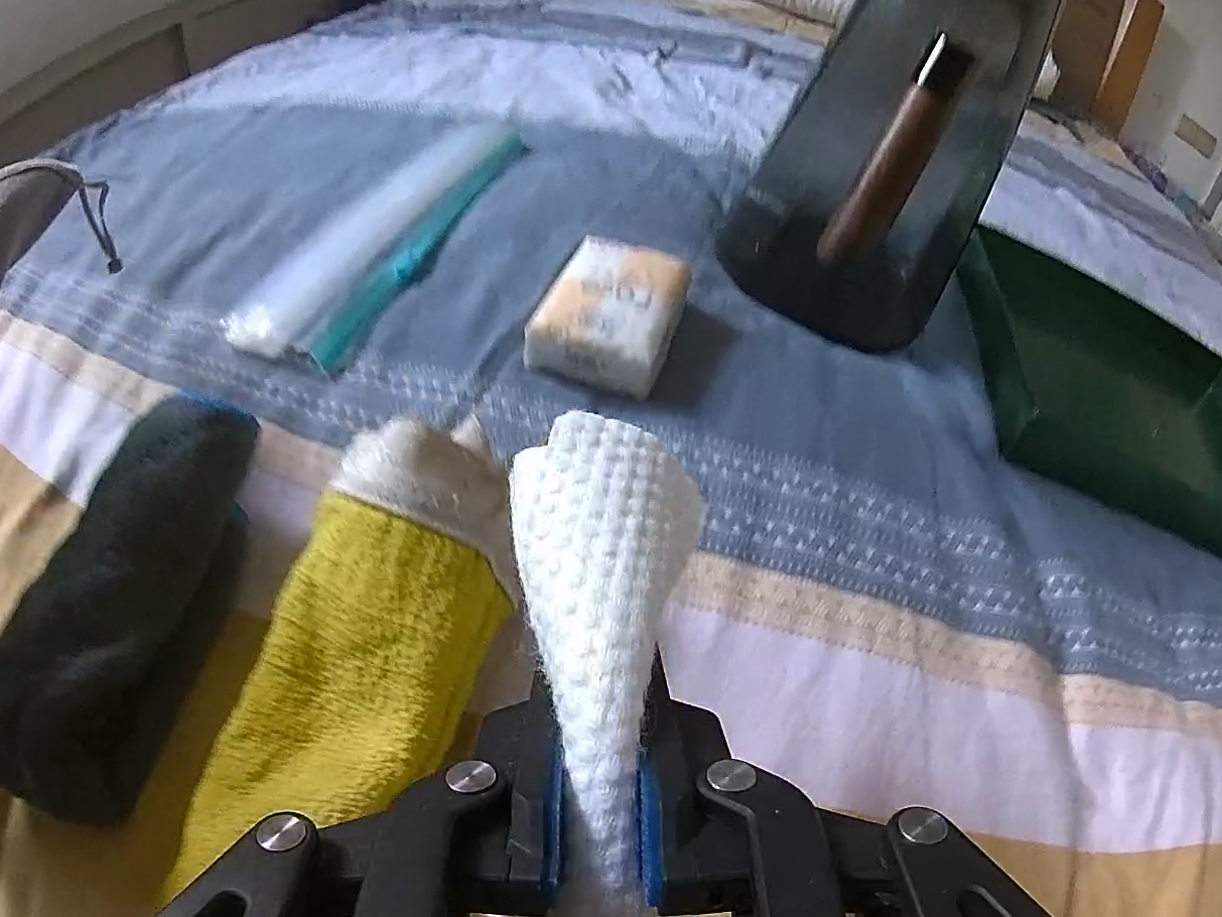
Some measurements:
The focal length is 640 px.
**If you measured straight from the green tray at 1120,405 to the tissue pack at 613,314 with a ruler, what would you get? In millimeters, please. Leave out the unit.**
335

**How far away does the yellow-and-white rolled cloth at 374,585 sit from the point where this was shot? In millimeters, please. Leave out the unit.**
154

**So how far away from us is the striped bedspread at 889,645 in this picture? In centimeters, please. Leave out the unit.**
19.4

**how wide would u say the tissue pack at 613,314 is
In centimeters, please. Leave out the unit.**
5.5

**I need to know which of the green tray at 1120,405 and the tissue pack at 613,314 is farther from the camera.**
green tray

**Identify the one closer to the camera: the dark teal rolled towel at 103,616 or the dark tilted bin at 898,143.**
dark teal rolled towel

